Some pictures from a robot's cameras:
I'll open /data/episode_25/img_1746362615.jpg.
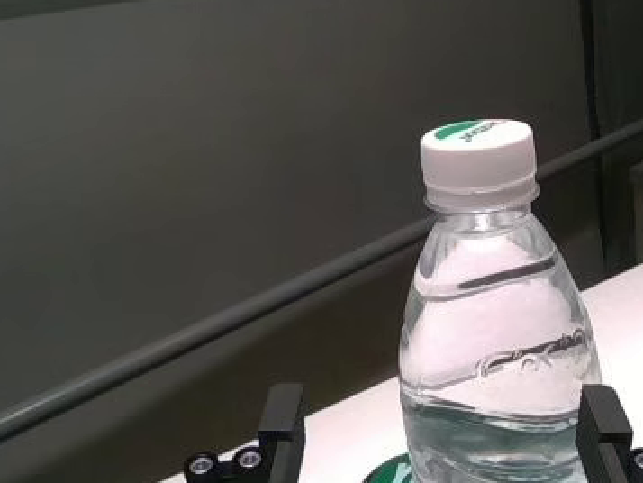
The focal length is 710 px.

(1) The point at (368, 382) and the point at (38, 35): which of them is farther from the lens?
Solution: The point at (368, 382) is further away.
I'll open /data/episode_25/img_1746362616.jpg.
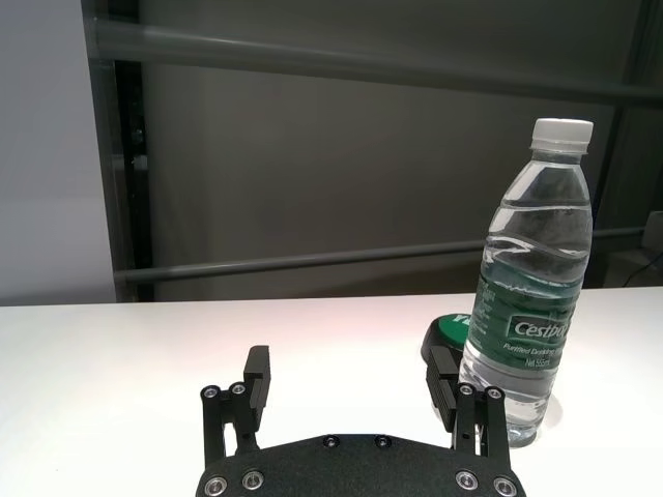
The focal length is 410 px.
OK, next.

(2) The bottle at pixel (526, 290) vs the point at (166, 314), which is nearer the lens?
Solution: The bottle at pixel (526, 290), I think.
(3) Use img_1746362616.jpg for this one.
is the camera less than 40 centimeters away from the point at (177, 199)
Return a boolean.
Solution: false
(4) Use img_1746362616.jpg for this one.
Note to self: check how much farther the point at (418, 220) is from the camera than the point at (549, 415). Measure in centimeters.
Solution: The point at (418, 220) is farther by 73.9 centimeters.
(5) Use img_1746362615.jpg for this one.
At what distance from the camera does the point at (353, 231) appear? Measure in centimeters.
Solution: Around 106.9 centimeters.
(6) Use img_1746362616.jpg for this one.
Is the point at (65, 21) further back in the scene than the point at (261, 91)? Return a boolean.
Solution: false
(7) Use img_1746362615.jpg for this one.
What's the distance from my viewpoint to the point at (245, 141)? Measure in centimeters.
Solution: It's about 93.6 centimeters away.
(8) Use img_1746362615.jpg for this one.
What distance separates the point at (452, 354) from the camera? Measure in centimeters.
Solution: About 20.2 centimeters.
